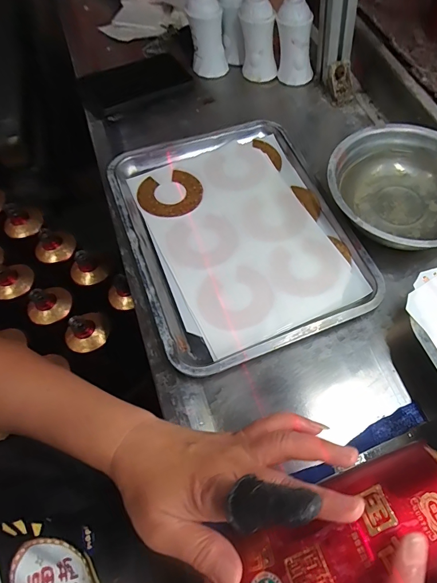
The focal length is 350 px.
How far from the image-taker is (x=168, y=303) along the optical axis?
1.397 feet

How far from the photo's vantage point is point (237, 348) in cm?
37.8

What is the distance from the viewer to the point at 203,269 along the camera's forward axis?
446 millimetres

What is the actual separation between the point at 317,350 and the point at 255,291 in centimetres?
10.2

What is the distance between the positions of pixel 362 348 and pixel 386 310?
0.057 metres

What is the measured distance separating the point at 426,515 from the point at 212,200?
432 mm

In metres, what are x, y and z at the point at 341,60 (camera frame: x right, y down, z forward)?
(0.207, -0.361, 0.582)

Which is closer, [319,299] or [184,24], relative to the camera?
[319,299]

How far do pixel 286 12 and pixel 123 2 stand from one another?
39.6 centimetres

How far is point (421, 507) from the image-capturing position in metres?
0.171

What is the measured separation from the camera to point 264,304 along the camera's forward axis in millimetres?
409

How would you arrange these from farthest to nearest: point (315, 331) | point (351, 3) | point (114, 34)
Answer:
1. point (114, 34)
2. point (351, 3)
3. point (315, 331)

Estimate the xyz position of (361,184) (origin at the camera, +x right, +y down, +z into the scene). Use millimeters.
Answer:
(204, -142, 475)

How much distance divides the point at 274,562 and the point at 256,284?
289mm

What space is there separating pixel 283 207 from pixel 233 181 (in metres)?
0.083

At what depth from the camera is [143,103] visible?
0.635 meters

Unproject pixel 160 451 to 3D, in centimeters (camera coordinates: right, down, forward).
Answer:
(-3.6, 11.4, 24.8)

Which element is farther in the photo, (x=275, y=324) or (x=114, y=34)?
(x=114, y=34)

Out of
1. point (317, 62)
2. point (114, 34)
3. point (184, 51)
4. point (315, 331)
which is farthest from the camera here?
point (114, 34)

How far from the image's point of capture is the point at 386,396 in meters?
0.335

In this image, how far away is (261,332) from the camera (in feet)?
1.266

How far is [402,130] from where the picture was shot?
47.1 cm
